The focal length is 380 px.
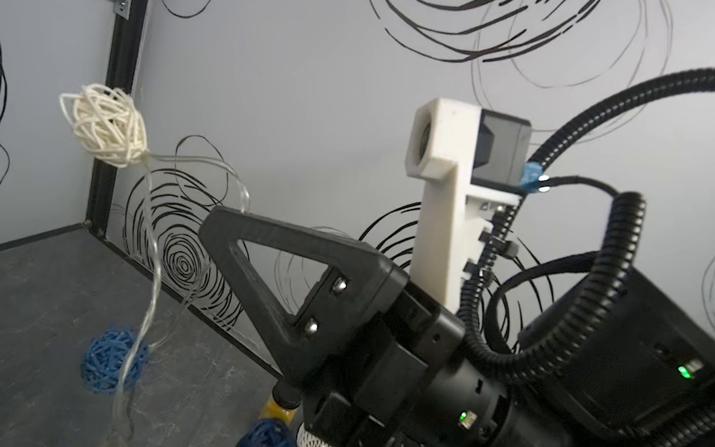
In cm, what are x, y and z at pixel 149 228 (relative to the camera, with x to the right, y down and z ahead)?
(-42.0, 1.1, 75.6)

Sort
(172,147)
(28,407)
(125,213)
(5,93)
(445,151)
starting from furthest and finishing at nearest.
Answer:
(125,213), (172,147), (5,93), (28,407), (445,151)

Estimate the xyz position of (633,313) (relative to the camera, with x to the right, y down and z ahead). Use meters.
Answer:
(0.110, 0.035, 0.156)

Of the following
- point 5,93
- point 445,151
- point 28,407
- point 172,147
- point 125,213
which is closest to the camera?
point 445,151

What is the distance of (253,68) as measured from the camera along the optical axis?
606mm

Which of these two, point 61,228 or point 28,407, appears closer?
point 28,407

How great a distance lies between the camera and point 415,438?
0.576ft

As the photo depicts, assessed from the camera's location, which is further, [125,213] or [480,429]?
[125,213]

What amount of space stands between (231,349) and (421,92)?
19.70 inches

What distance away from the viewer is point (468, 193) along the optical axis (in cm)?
17.0

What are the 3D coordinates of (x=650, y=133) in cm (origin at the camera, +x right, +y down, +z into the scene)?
(33.1, -9.3, 46.0)

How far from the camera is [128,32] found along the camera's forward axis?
643 mm

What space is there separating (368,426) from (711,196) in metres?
0.51

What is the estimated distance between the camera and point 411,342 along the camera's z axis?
143 millimetres

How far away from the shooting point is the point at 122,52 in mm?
653

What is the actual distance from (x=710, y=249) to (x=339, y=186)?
0.47m

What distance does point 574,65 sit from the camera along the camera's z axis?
47.0 cm

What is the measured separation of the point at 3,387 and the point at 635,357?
2.089 feet

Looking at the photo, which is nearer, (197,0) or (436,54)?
(436,54)

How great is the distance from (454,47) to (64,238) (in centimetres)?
72.3

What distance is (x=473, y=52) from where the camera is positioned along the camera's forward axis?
1.644 ft

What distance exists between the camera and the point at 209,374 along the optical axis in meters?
0.60

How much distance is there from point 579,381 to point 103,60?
2.576 feet
